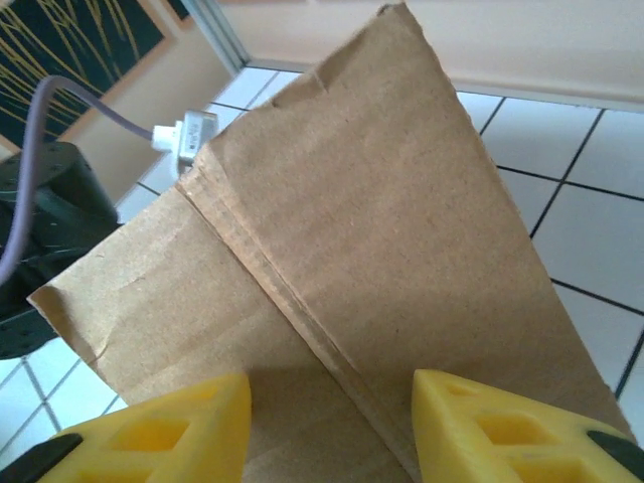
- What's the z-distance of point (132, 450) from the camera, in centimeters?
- Around 6.7 cm.
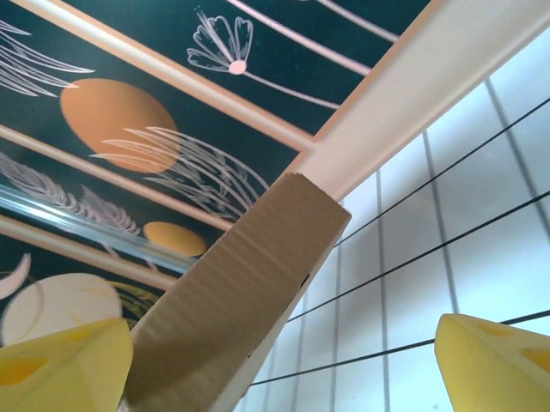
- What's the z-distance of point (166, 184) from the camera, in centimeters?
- Around 76.6 cm.
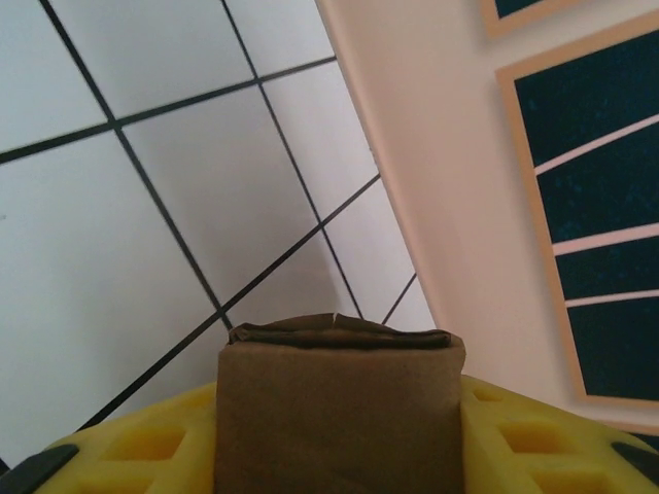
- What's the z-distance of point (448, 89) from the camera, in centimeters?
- Around 32.0 cm.
